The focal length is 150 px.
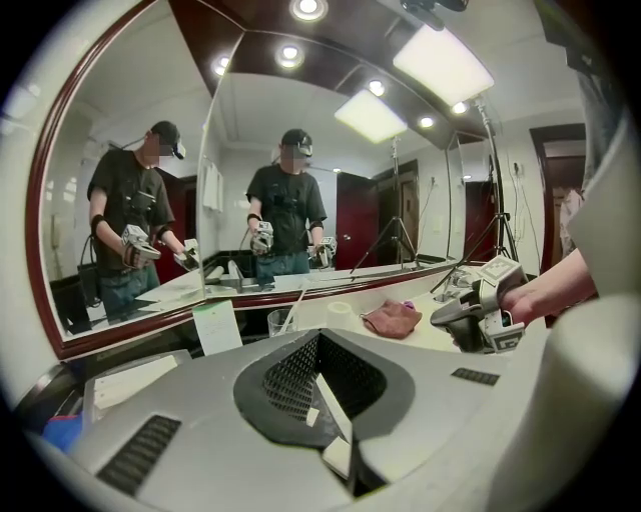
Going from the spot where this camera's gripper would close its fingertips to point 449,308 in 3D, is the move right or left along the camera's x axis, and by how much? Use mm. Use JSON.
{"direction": "right", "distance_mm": 237}

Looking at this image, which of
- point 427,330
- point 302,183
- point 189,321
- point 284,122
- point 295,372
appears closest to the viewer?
point 295,372

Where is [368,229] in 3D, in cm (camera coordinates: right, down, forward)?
(74.3, -34.2, 207.9)

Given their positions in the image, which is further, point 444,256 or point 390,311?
point 444,256

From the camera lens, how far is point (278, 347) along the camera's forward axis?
0.253ft

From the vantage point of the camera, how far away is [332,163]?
2004mm

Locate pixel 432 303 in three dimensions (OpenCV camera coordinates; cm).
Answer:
(53.3, 23.2, 57.5)

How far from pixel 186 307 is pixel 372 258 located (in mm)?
2228

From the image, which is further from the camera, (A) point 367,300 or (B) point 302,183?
(B) point 302,183

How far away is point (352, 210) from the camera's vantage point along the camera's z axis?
195.1cm

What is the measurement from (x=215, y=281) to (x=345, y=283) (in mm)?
816

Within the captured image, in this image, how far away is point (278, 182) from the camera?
0.942 meters

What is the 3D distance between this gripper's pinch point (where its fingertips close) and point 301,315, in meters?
0.359

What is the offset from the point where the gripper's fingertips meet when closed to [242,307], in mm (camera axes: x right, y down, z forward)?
(-203, 92, 258)

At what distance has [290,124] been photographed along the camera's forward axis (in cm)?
124.9

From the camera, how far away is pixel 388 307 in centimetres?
49.6

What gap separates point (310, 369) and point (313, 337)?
22 millimetres

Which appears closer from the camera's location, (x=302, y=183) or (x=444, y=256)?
(x=302, y=183)

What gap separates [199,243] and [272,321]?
271 mm

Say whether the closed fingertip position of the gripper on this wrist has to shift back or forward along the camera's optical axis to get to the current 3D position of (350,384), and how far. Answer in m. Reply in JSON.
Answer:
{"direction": "back", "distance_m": 0.042}

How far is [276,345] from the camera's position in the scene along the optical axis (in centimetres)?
8.0

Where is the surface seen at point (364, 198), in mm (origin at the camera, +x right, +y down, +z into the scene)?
(677, -777, 2010)

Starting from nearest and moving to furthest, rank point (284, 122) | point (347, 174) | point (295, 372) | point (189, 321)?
1. point (295, 372)
2. point (189, 321)
3. point (284, 122)
4. point (347, 174)

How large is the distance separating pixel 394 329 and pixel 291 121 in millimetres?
1802

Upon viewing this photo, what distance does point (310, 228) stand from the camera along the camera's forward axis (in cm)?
104.9

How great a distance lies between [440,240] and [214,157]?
233.9cm

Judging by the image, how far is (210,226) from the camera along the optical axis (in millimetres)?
1197
